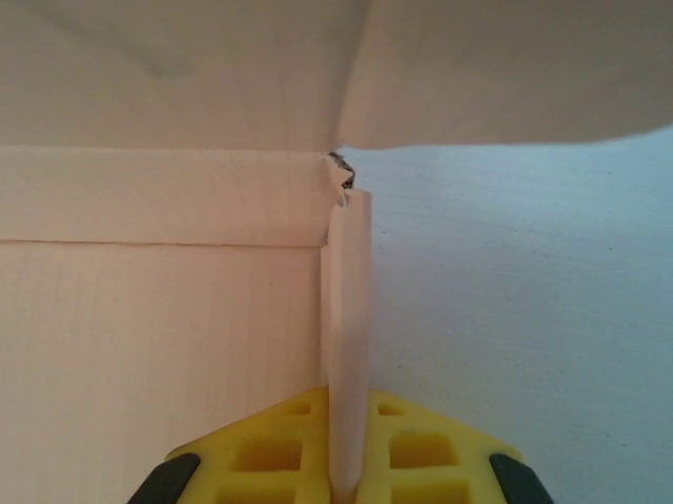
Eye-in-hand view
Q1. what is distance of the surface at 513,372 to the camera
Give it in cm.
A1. ~8.5 centimeters.

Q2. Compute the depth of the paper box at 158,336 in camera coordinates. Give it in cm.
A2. ~10.9 centimeters.

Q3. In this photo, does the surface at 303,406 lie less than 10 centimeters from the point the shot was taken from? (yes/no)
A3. Yes.

